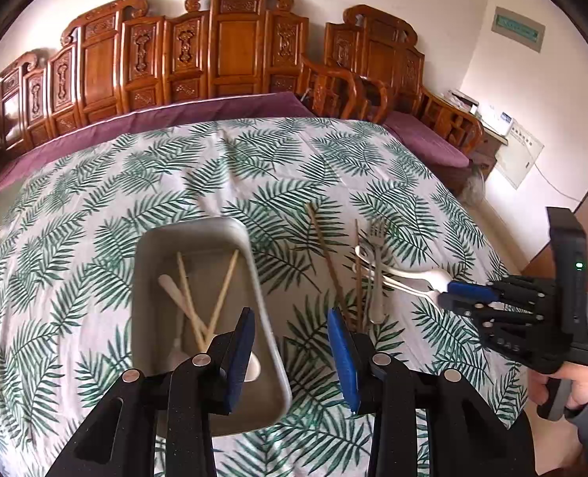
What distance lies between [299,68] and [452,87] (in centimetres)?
128.7

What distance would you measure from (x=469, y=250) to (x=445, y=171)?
2.648ft

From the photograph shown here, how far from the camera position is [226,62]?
0.899 m

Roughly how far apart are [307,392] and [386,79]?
1552mm

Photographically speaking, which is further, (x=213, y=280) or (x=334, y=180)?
(x=334, y=180)

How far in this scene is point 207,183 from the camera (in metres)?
0.372

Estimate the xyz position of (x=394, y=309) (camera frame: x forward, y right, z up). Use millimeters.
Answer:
(270, 123, -86)

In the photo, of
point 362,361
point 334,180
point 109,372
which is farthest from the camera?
point 334,180

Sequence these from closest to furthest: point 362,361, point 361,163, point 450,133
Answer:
1. point 362,361
2. point 361,163
3. point 450,133

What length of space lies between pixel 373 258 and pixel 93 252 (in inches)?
15.30

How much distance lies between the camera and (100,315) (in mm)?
204

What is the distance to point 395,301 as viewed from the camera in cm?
27.8

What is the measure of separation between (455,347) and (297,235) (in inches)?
10.41

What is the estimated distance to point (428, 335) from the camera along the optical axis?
251 mm

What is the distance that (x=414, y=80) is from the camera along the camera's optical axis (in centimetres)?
117.2

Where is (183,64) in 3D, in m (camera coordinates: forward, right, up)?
(0.832, -0.513, 0.830)

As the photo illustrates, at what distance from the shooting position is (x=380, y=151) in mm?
548

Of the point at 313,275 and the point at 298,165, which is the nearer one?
the point at 313,275

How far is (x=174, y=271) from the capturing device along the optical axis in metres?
0.256

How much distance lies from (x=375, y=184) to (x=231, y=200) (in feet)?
0.883

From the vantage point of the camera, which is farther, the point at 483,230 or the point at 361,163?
the point at 483,230

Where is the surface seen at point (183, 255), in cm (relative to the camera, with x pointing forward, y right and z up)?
(26.9, -13.2, -1.9)

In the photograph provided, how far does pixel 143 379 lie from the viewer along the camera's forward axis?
0.202ft
